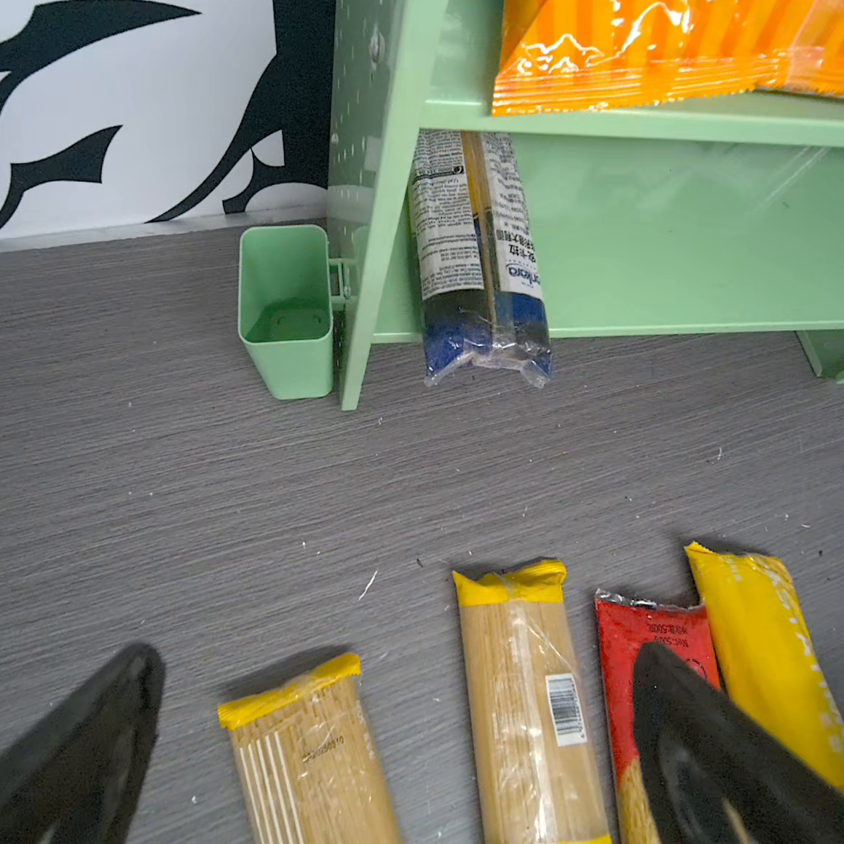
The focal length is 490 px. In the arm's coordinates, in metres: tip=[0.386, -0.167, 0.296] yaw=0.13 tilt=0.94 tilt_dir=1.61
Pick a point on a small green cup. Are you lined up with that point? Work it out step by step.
Small green cup: at (272, 303)
Spot straight below the gripper: (336, 667)
Gap right in the picture ≈ -0.065 m
Gap up in the picture ≈ 0.264 m
Picture right, in the arm's axes = (cos(yaw), sin(yaw)) = (cos(0.13), sin(0.13)) = (0.992, 0.130)
Picture up, in the arm's axes = (-sin(yaw), cos(yaw)) = (-0.130, 0.992)
Move = gap right · picture right + gap up · picture up = -0.065 · (0.992, 0.130) + 0.264 · (-0.130, 0.992) = (-0.099, 0.253) m
Target = tip + move = (0.386, -0.167) + (-0.099, 0.253) = (0.287, 0.086) m
Distance to move = √((-0.099)² + 0.253²) = 0.272 m
Lined up (within 0.02 m)? 0.272 ≥ 0.02, so no
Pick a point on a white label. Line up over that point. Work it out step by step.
White label: at (564, 700)
Spot straight below the gripper: (336, 667)
Gap right in the picture ≈ 0.155 m
Gap up in the picture ≈ -0.021 m
Picture right, in the arm's axes = (cos(yaw), sin(yaw)) = (cos(0.13), sin(0.13)) = (0.992, 0.130)
Picture up, in the arm's axes = (-sin(yaw), cos(yaw)) = (-0.130, 0.992)
Move = gap right · picture right + gap up · picture up = 0.155 · (0.992, 0.130) + (-0.021) · (-0.130, 0.992) = (0.156, -0.001) m
Target = tip + move = (0.386, -0.167) + (0.156, -0.001) = (0.542, -0.168) m
Distance to move = √(0.156² + (-0.001)²) = 0.156 m
Lined up already (within 0.02 m)? 0.156 ≥ 0.02, so no
